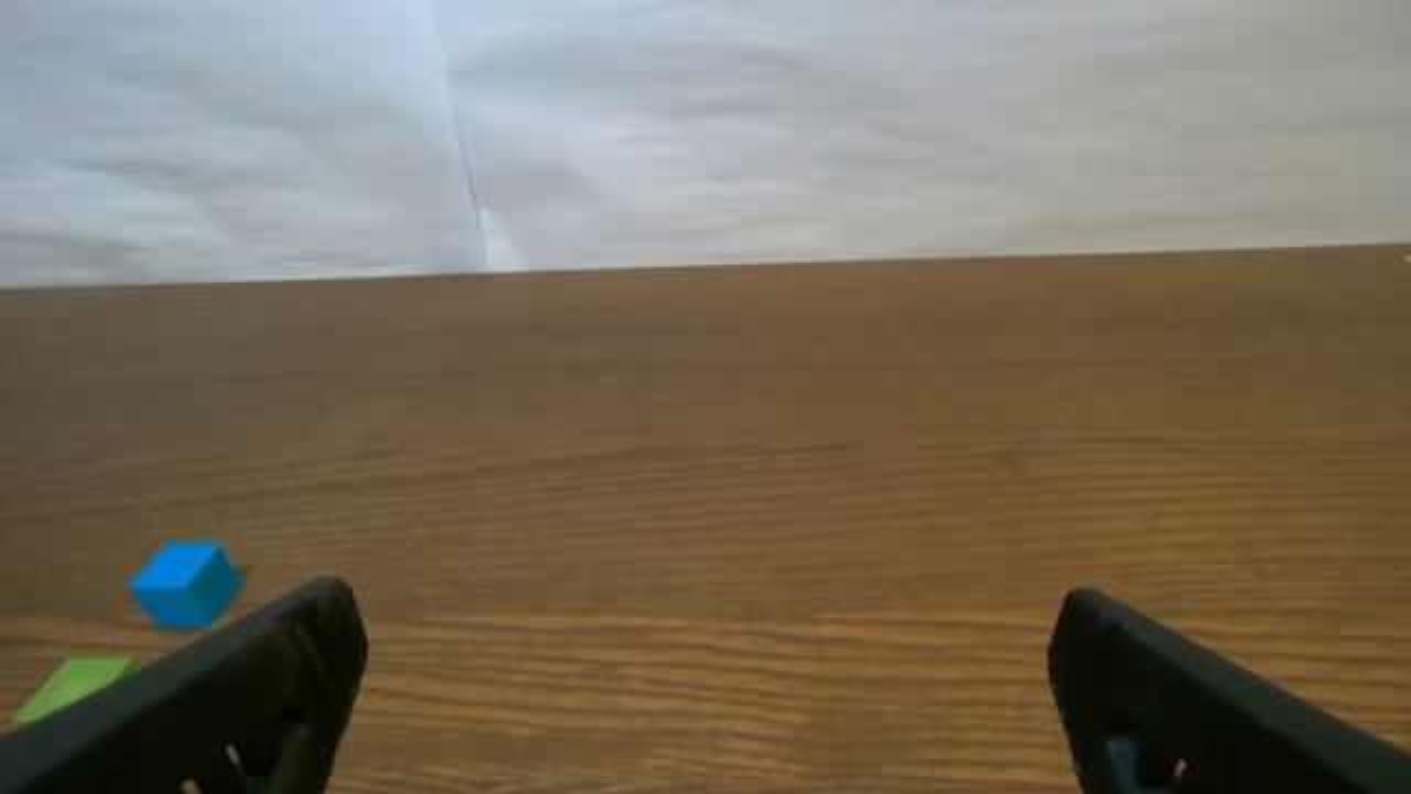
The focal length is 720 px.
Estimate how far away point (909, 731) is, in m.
0.265
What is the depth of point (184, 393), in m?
0.496
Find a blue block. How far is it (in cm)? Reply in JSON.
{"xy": [184, 587], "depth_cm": 30.8}
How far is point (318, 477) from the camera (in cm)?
40.9
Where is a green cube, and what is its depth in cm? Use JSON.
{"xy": [80, 676], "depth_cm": 26.7}
